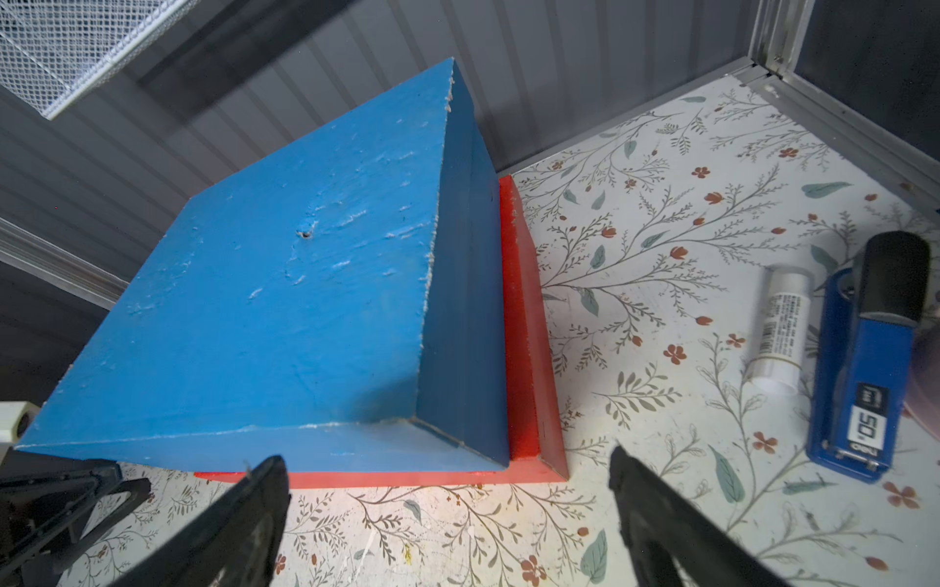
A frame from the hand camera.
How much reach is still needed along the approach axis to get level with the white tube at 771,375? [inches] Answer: 5.1 in.
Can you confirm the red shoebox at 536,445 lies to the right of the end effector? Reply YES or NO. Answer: YES.
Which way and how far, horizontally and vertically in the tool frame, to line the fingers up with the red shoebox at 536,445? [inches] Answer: 1.9 in right, 3.2 in down.
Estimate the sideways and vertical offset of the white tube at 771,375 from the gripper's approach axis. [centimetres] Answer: 23.1 cm right, 7.4 cm down.
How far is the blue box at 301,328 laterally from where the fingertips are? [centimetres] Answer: 7.5 cm left.
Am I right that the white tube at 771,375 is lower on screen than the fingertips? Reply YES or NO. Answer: NO.
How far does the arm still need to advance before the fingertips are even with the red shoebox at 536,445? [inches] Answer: 3.0 in.
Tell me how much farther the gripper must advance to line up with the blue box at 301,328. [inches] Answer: 2.8 in.
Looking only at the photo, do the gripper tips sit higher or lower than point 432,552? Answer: Higher.
